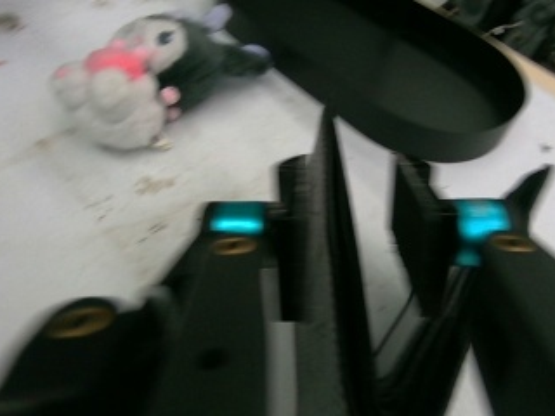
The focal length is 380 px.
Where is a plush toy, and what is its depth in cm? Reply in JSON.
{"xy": [146, 78], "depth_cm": 21.0}
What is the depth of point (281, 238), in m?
0.091
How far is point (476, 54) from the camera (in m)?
0.329
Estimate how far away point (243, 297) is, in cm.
6.0
